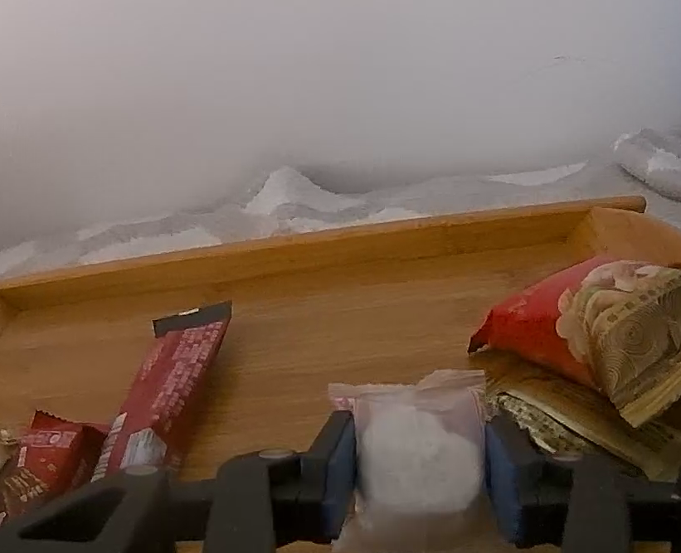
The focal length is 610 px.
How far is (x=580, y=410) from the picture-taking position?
15.7 cm

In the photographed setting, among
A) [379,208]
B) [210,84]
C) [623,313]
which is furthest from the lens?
[210,84]

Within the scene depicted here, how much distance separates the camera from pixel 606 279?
16.8 cm

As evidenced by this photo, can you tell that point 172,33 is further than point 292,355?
Yes

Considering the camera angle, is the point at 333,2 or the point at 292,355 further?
the point at 333,2

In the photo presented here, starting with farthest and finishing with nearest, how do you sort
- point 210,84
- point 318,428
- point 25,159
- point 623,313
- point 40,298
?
point 25,159 > point 210,84 > point 40,298 > point 318,428 > point 623,313

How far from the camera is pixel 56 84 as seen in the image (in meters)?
0.467

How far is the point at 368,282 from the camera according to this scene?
0.902ft

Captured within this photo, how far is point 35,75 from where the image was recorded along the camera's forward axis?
46.3 cm

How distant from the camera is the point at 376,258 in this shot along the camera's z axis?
11.31 inches

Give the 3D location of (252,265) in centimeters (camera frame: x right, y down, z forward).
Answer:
(-4.2, -0.5, 29.3)

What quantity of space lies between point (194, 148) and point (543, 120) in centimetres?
27.9

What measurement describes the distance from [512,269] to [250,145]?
0.932 ft

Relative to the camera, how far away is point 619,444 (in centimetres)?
14.2

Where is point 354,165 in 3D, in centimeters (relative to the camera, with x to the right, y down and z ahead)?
(1.0, -8.8, 48.5)

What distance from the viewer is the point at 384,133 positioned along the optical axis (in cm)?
47.1

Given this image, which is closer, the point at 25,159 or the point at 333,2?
the point at 333,2

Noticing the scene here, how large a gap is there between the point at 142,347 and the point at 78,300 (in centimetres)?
7.4

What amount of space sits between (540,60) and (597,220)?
221 millimetres

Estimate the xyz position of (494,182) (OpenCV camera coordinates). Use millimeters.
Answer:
(110, -68, 431)

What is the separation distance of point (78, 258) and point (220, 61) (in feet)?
0.595

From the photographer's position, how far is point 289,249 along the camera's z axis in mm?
290

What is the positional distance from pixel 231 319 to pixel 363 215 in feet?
0.529
